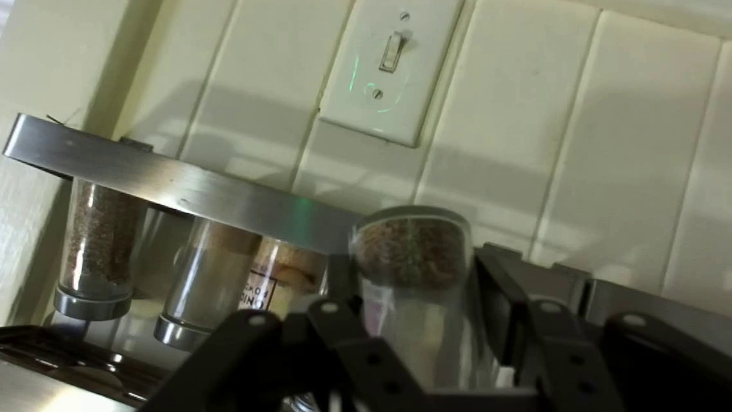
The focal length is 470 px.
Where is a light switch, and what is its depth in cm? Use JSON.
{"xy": [391, 72], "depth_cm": 32.4}
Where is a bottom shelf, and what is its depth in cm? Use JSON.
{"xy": [19, 387], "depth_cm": 23.7}
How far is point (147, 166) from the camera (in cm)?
24.4
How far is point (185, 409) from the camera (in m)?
0.088
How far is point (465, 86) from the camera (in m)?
0.324
